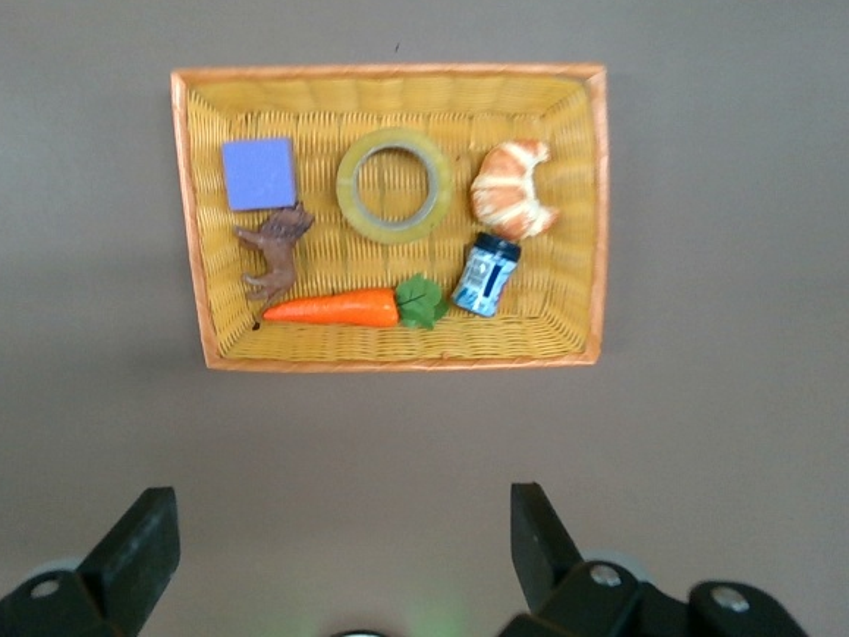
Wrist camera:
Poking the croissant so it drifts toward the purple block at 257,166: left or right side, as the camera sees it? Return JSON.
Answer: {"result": "right"}
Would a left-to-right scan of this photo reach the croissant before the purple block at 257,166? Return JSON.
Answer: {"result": "no"}
